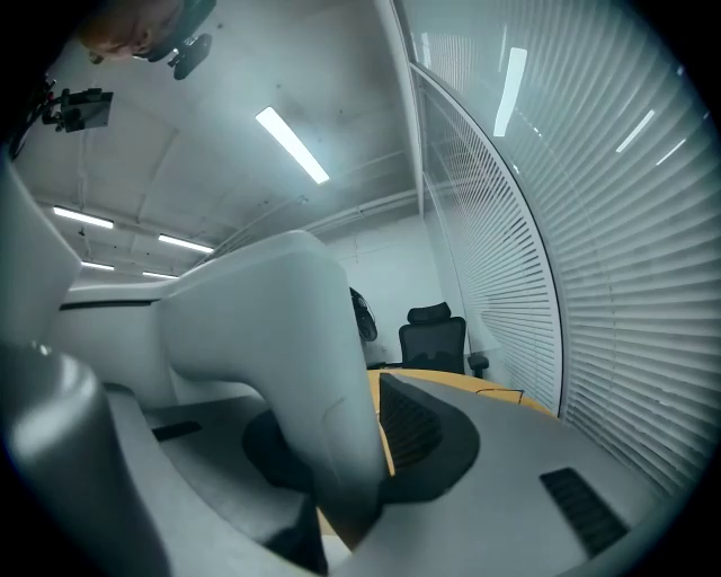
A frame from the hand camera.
Find the real distance, not the image one, between the spot at (415, 180) and the spot at (371, 154). Answer: About 3.3 feet.
I want to know how far the spot at (447, 194) is from the camera. Answer: Its depth is about 3.6 feet.
Distance of the spot at (292, 225) from the lens? Answer: 12.6 feet, roughly.
How far back from the lens is the spot at (337, 145)? Answer: It's about 7.6 feet away.
Compute the depth of the spot at (432, 138) in camera coordinates. Answer: The depth is 3.1 feet.
In this photo, does the spot at (260, 191) lie less than 5 feet from the point the shot was taken from? Yes or no? Answer: no
